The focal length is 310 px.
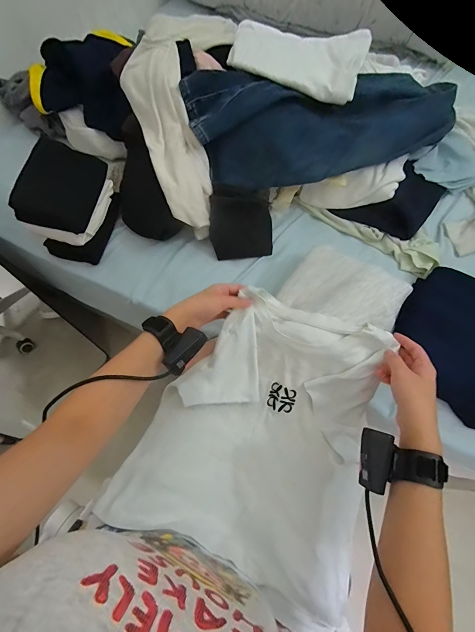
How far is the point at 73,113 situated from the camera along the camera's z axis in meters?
0.74

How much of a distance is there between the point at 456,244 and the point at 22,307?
1.68 metres

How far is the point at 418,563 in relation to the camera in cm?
32.1

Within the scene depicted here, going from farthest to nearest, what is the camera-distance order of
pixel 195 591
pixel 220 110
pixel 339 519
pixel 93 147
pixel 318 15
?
pixel 318 15 → pixel 93 147 → pixel 220 110 → pixel 339 519 → pixel 195 591

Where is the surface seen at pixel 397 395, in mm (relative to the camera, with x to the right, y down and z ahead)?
(213, 107, 418)

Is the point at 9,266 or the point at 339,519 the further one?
the point at 9,266

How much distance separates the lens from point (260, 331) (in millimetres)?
532

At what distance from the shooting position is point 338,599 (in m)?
0.43

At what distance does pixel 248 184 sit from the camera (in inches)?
25.67

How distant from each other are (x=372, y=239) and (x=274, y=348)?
0.37 meters

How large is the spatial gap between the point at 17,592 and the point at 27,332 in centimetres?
147.8

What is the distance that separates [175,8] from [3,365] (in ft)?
4.93

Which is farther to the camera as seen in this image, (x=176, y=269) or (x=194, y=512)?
(x=176, y=269)

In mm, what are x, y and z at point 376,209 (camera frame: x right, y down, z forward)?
(302, -232, 680)

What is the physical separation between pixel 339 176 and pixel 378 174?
0.261 ft

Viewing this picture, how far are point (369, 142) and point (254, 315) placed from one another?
422 millimetres

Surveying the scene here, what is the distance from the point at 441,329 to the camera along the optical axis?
0.61 meters

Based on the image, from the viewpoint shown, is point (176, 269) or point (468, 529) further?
point (468, 529)

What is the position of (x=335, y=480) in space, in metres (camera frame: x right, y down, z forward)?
(0.150, 0.252, 0.478)

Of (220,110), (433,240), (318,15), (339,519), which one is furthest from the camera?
(318,15)

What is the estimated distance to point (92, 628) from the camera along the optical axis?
182 mm

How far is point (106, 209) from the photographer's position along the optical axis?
672 mm

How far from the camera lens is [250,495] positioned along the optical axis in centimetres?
48.3
